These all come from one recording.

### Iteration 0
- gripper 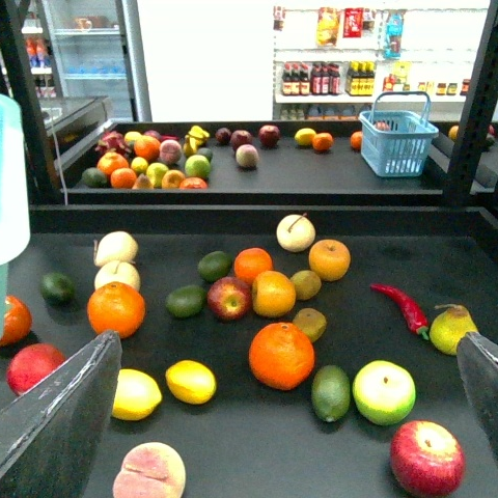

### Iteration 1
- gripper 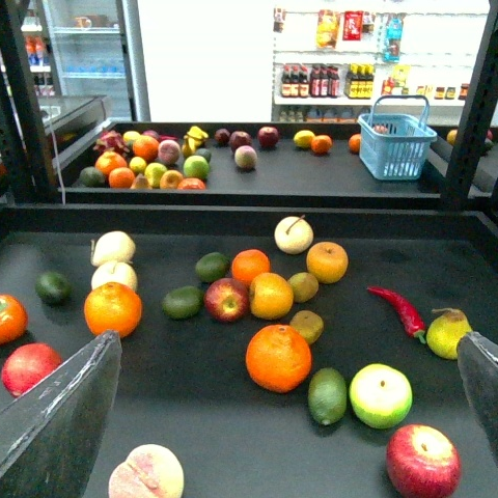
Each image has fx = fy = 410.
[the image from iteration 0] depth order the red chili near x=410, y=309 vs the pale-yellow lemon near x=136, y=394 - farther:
the red chili
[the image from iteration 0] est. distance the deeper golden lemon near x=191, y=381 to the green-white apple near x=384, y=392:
0.263 meters
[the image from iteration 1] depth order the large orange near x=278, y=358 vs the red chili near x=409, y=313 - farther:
the red chili
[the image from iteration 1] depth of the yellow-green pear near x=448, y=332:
0.647 meters
